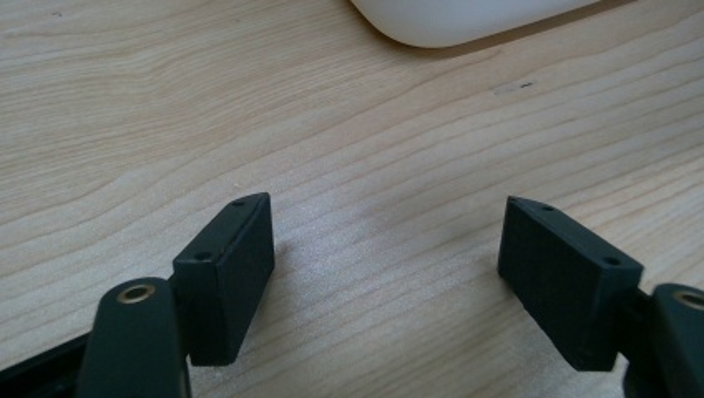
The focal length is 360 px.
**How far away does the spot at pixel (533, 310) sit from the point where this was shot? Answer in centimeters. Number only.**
8.0

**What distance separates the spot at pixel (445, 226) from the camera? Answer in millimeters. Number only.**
114

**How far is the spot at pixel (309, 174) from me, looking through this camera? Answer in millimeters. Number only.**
122

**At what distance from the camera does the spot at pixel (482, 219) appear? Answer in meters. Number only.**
0.115

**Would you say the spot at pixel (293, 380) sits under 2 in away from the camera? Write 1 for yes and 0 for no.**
0

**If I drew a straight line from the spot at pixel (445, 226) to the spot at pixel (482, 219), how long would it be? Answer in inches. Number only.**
0.5

